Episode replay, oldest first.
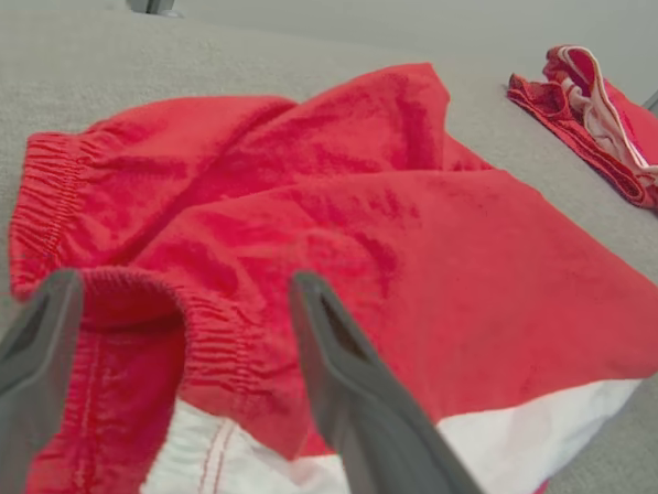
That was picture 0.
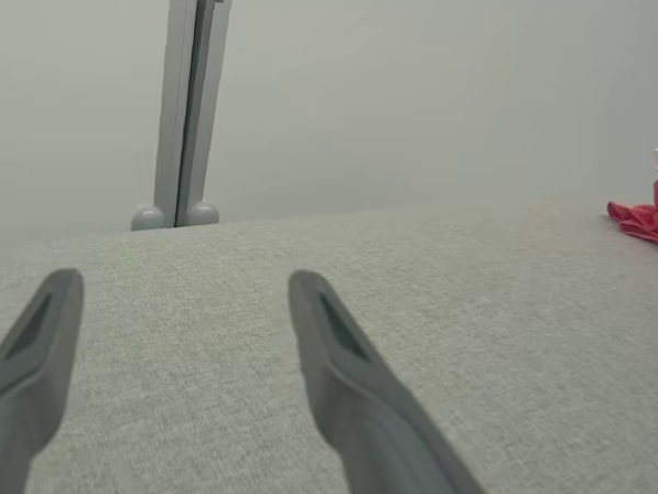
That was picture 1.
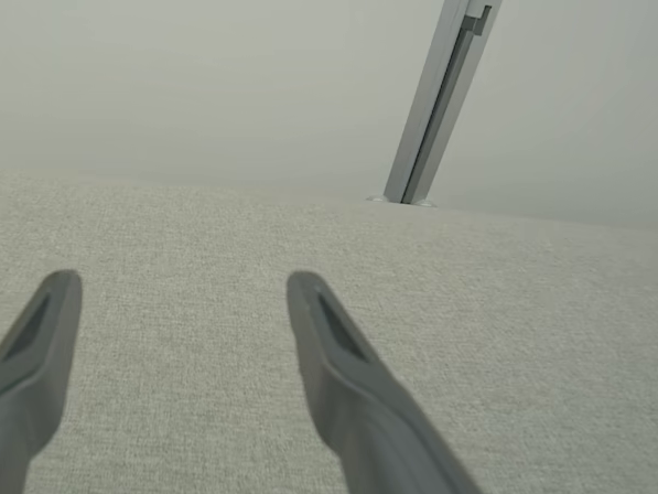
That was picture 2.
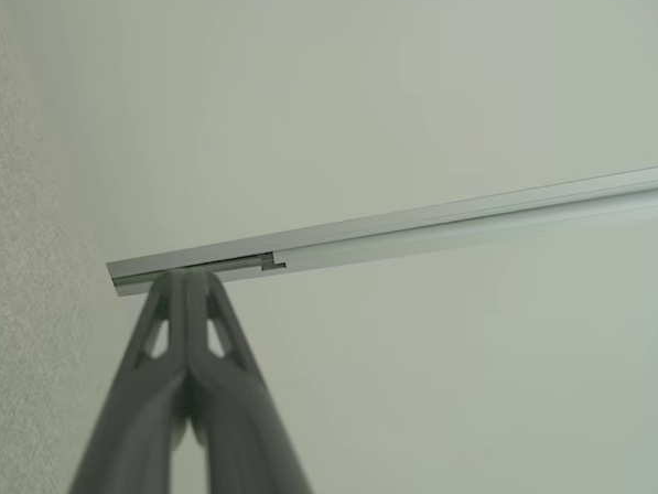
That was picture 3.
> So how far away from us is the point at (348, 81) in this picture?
68.6 centimeters
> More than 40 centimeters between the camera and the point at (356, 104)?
yes
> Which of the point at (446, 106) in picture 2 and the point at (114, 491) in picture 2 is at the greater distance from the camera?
the point at (446, 106) in picture 2
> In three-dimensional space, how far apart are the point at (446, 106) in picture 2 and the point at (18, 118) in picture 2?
58.4 centimeters
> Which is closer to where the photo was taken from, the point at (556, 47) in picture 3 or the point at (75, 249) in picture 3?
the point at (75, 249) in picture 3
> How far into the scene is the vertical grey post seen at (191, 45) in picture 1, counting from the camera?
55.1 centimeters
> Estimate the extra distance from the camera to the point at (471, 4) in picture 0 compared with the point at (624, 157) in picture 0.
40.4 centimeters
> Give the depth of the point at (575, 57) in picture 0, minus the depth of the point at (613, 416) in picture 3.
-48.2 centimeters
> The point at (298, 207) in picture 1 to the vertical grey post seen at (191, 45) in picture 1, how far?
26.3 centimeters
